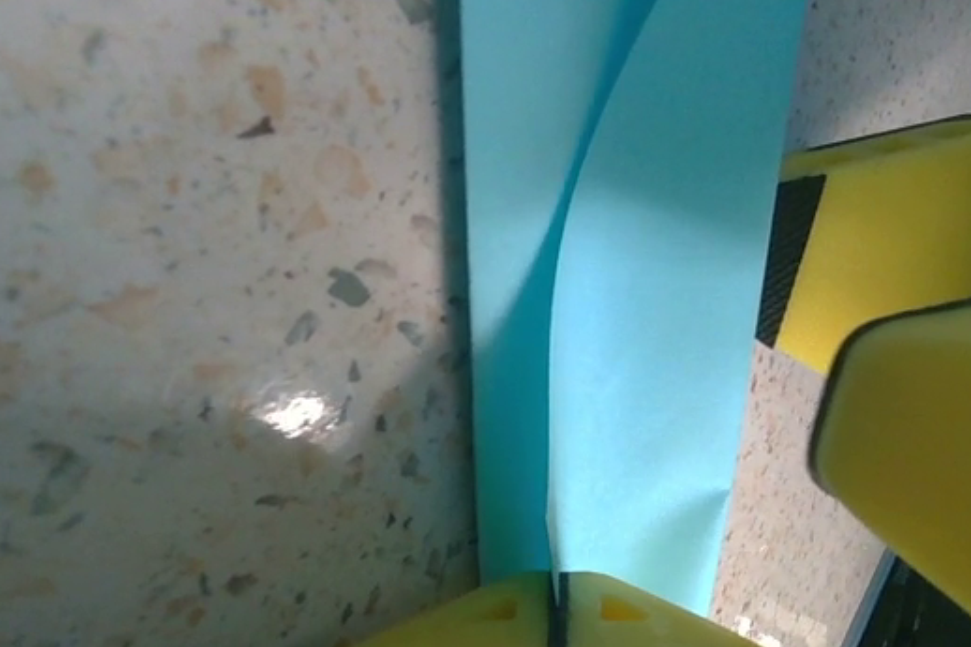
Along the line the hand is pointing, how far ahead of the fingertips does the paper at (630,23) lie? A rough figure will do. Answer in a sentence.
Counting only the direction the gripper points, the paper at (630,23) is ahead of the jaw tips by 3 centimetres.
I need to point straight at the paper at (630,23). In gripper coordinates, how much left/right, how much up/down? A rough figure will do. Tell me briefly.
You'd move 1 centimetre to the right and 7 centimetres up.
